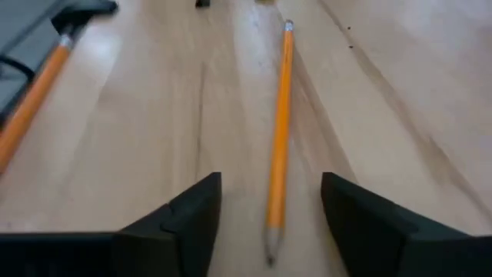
**Determine how far the end effector tips are from the long orange wooden pencil @ (x=275, y=212).**
1.7 centimeters.

